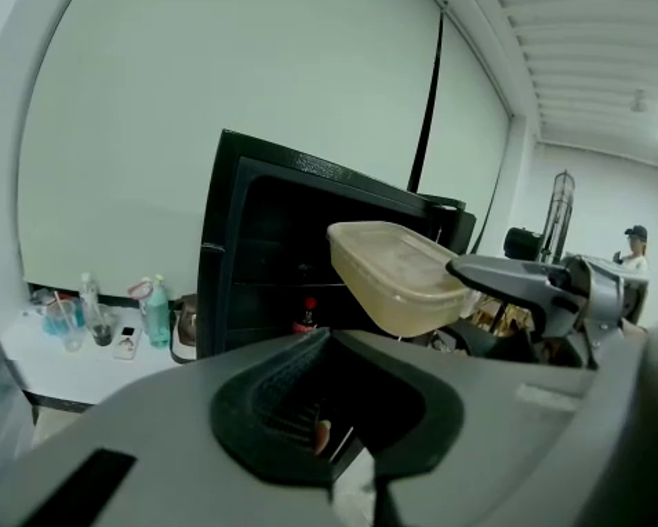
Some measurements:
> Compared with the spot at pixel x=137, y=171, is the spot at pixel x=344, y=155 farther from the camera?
yes
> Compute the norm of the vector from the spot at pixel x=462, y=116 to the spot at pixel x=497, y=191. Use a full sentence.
The direct distance between the spot at pixel x=462, y=116 and the spot at pixel x=497, y=191 works out to 1382 mm.
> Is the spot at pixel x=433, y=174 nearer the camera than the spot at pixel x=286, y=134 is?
no
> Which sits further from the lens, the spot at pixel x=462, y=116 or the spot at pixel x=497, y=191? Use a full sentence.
Of the pair the spot at pixel x=497, y=191 and the spot at pixel x=462, y=116, the one farther out is the spot at pixel x=497, y=191.
